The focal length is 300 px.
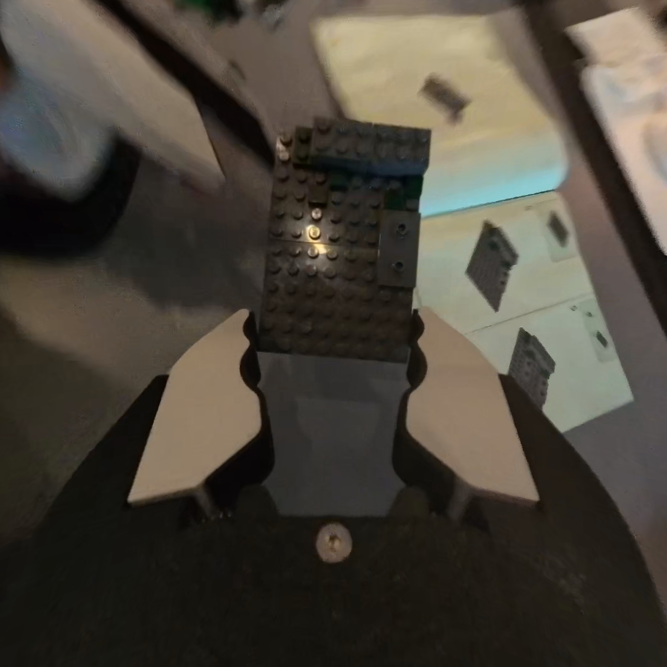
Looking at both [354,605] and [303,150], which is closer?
[354,605]

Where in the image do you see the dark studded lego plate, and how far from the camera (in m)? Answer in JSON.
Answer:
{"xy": [340, 242], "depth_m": 0.130}

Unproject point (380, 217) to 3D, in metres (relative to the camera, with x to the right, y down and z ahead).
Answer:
(0.020, -0.050, 0.131)

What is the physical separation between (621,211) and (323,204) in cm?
33.8

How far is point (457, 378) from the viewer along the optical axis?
0.088 meters

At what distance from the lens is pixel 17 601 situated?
0.047 metres

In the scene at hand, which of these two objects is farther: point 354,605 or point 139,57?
point 139,57

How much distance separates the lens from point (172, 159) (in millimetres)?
90

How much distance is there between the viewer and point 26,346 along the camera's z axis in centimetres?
18.0

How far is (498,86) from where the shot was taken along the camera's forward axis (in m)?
0.270

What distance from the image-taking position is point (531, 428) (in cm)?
7.4

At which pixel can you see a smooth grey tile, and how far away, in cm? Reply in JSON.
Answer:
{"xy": [398, 250], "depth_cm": 12.8}

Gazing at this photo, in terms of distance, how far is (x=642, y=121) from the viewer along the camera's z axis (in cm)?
31.6

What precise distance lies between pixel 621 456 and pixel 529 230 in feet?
0.675

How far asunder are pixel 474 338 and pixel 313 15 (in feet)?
0.998

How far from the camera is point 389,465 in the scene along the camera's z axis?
215 millimetres

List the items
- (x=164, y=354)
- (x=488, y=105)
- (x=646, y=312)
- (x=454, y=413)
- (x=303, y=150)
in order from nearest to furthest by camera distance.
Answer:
1. (x=454, y=413)
2. (x=303, y=150)
3. (x=164, y=354)
4. (x=488, y=105)
5. (x=646, y=312)

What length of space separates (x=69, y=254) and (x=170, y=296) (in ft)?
0.206

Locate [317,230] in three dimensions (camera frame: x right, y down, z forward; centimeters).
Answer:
(-0.7, -4.4, 12.8)
